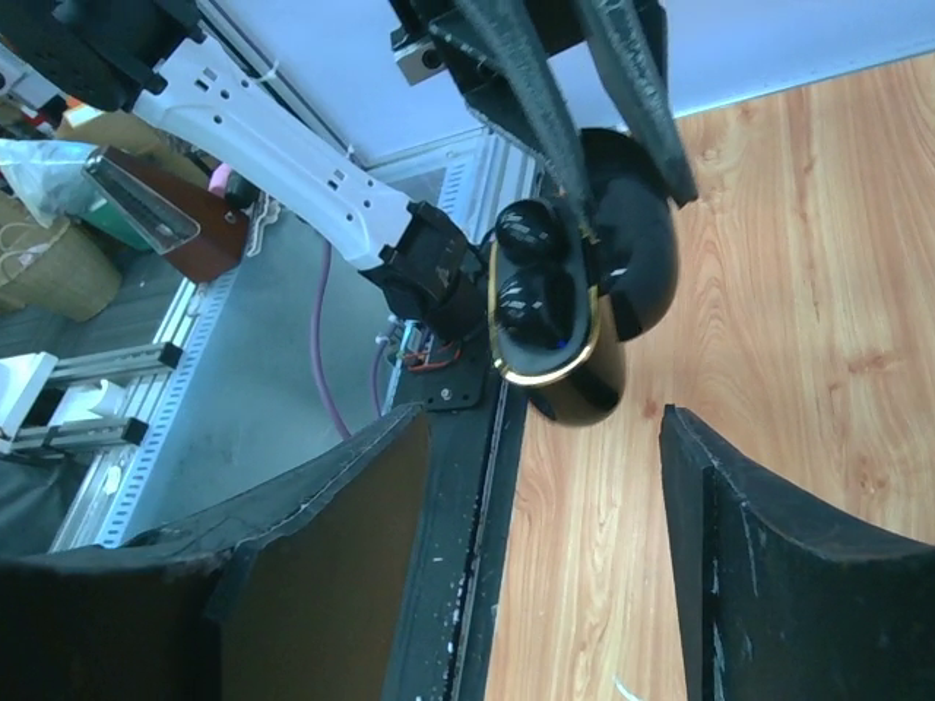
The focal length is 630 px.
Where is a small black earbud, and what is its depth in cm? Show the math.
Location: (535, 300)
Edge pixels: (536, 266), (536, 345)
Size in the image = 345 - 266 = 79 px
Real size ≈ 1.6 cm
Depth = focal length * real size / size in the image = 630 * 1.6 / 79 = 12.8 cm
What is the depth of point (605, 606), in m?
0.453
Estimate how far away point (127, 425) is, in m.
0.773
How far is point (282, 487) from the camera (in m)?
0.095
